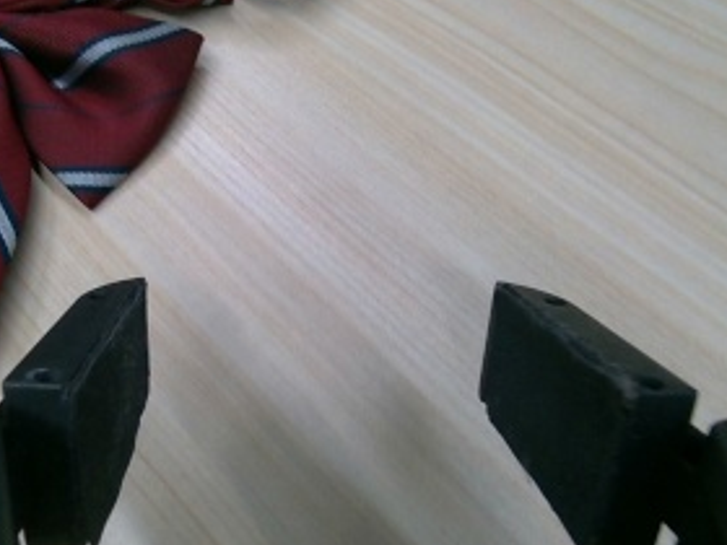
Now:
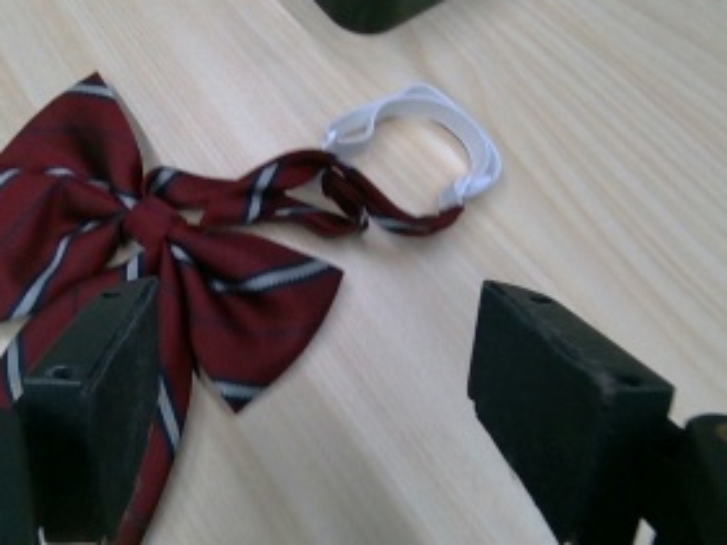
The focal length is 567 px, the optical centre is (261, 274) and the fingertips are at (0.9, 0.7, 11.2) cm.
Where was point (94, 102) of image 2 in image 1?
out of view
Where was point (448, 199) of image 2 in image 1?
out of view
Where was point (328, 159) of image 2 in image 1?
out of view
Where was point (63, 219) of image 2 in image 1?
out of view
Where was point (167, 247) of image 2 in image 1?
out of view
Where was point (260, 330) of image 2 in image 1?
[110, 112]
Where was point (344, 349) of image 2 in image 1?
[216, 122]
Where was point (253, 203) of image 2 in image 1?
out of view
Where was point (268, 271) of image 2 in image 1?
[107, 40]
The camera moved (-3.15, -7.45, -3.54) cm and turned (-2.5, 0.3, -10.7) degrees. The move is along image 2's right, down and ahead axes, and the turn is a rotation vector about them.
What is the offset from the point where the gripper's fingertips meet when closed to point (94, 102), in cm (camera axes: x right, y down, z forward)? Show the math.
Same point in image 1: out of view, so can't triangulate
Depth ≈ 20.2 cm
Right of the camera = (x − centre x) × depth ÷ focal length = (94 − 261) × 20.2 ÷ 567 = -5.9 cm
Down from the camera = (y − centre y) × depth ÷ focal length = (102 − 274) × 20.2 ÷ 567 = -6.1 cm
From the fingertips = (right, down, depth) − fingertips = (-5.9, -6.1, 20.2) − (0.9, 0.7, 11.2) = (-6.8, -6.8, 9.0) cm
Is that point where the fingertips would close? no
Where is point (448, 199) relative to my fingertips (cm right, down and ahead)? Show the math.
Same point in image 1: out of view, so can't triangulate
Depth ≈ 20.8 cm
Right of the camera = (x − centre x) × depth ÷ focal length = (448 − 261) × 20.8 ÷ 567 = 6.9 cm
Down from the camera = (y − centre y) × depth ÷ focal length = (199 − 274) × 20.8 ÷ 567 = -2.8 cm
From the fingertips = (right, down, depth) − fingertips = (6.9, -2.8, 20.8) − (0.9, 0.7, 11.2) = (6.0, -3.5, 9.6) cm
Is that point where the fingertips would close? no
